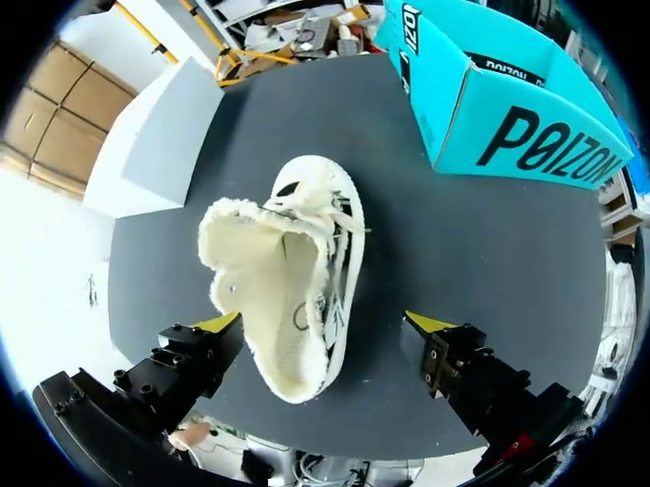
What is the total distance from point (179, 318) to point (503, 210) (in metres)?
0.493

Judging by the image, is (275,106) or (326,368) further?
(275,106)

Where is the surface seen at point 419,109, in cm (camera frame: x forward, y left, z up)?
(21.4, -11.7, 16.4)

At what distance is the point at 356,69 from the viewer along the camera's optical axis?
29.1 cm

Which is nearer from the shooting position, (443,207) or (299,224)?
(299,224)

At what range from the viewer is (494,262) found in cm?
18.9

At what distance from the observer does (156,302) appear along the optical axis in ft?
0.980

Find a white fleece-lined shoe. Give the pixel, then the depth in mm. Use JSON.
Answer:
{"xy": [289, 289], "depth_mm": 204}

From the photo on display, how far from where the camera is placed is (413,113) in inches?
9.76

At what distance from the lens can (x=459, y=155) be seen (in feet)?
0.600

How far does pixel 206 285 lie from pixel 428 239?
295 mm

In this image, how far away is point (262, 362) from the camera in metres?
0.179

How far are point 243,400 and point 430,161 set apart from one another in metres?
0.404

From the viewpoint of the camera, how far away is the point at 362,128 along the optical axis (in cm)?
26.2

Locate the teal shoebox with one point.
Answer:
(508, 113)

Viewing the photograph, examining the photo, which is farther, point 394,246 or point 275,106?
point 275,106

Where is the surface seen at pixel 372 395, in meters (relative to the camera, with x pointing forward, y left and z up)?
(0.193, -0.052, -0.174)

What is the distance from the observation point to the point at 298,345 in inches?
7.69

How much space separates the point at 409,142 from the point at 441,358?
0.831 feet
